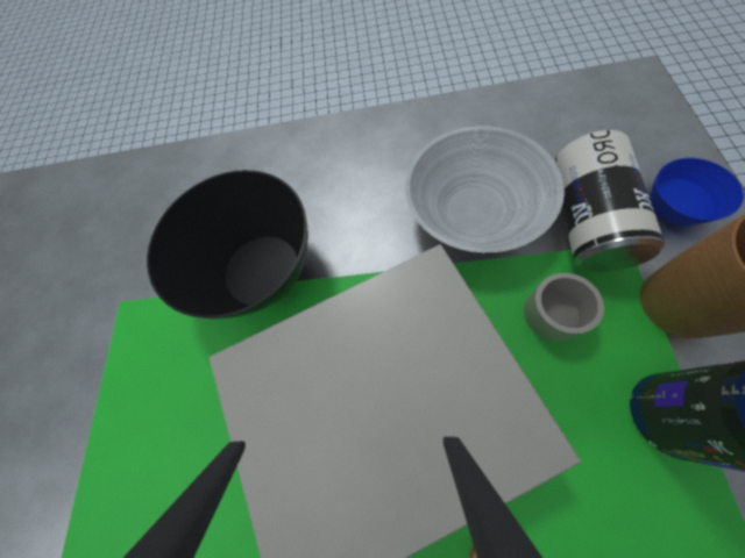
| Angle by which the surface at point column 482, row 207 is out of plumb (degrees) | 90 |
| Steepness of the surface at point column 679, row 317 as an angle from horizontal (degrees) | 86 |
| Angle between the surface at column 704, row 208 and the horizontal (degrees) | 1 |
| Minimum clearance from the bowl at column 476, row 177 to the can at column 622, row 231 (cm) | 1 |
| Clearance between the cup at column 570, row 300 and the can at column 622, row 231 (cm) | 2 |
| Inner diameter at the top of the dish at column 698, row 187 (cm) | 7 |
